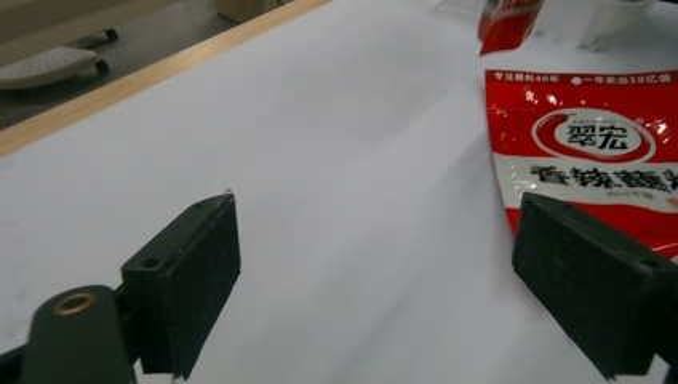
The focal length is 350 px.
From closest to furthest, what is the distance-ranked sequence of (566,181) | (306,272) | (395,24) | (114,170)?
1. (306,272)
2. (566,181)
3. (114,170)
4. (395,24)

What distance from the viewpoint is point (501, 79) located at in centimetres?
31.5

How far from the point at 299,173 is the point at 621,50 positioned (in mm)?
358

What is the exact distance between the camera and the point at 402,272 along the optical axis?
210 millimetres

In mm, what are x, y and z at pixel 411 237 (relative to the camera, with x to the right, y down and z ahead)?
(47, 30, 226)

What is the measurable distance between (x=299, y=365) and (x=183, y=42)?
6.281 ft

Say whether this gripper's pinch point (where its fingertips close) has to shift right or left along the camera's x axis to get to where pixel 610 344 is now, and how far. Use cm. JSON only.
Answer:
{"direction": "right", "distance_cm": 4.4}

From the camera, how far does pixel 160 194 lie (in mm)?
265

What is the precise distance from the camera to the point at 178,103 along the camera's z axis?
343 mm

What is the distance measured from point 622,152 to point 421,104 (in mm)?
158

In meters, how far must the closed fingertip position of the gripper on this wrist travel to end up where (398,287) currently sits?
0.11

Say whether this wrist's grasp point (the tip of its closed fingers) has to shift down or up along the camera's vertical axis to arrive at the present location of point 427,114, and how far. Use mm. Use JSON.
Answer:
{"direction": "up", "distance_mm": 76}

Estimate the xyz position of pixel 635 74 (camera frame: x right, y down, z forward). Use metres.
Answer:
(0.258, -0.102, 0.300)

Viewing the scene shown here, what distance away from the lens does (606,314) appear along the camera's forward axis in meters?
0.07

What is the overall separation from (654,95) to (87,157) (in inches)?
19.07

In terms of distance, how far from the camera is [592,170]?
247 mm

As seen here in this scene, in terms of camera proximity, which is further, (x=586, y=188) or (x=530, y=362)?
(x=586, y=188)

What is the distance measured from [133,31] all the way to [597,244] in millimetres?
2289

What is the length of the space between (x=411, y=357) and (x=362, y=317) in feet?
0.11

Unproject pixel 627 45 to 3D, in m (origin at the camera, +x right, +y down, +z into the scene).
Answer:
(0.302, -0.153, 0.361)

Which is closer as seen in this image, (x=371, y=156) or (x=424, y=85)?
(x=371, y=156)

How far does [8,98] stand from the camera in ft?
4.86

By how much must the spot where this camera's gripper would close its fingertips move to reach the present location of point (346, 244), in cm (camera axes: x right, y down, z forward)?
(-0.5, 2.6, 11.2)

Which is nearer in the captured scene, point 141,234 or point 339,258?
point 339,258

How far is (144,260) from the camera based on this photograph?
65 millimetres

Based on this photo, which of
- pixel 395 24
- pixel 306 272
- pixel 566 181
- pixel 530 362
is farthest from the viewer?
pixel 395 24

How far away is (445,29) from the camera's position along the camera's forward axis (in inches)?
16.09
